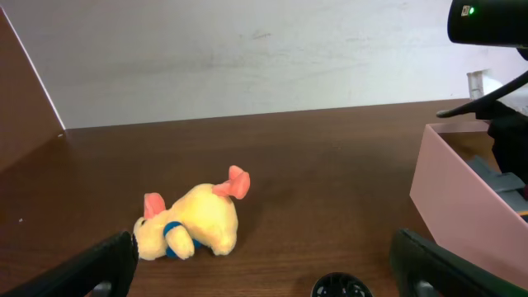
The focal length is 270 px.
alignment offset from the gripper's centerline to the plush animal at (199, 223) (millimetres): 69 to the left, then 122 down
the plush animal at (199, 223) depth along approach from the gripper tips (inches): 6
